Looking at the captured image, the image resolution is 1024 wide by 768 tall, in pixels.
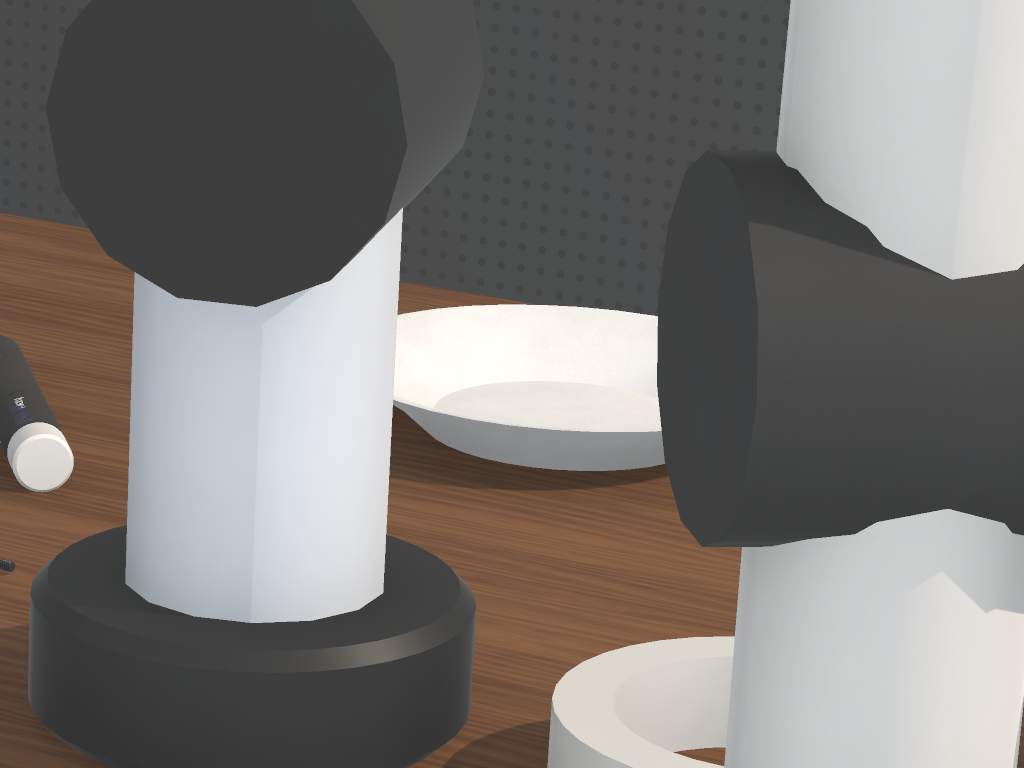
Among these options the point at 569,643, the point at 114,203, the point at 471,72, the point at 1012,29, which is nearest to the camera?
the point at 1012,29

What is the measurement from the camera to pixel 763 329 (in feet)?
2.054

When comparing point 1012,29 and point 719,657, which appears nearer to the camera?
point 1012,29

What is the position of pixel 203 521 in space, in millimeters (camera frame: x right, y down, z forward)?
(-73, 32, 814)

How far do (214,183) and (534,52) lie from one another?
0.766 metres

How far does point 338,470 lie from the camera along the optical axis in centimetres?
81.6

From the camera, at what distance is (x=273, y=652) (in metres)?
0.801

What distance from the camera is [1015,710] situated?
2.218 feet

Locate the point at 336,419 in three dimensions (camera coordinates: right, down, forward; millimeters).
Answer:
(-41, 8, 812)

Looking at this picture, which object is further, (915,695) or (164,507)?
(164,507)

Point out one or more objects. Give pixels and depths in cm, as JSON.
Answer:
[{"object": "plate", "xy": [534, 384], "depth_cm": 115.0}]

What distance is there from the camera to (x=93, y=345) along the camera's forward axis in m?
1.180

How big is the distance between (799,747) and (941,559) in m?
0.048

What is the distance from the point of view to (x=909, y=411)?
633 millimetres

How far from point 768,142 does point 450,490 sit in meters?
0.488

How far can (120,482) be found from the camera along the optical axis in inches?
40.67

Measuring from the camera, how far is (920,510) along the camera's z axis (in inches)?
25.55

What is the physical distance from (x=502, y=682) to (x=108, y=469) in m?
0.203
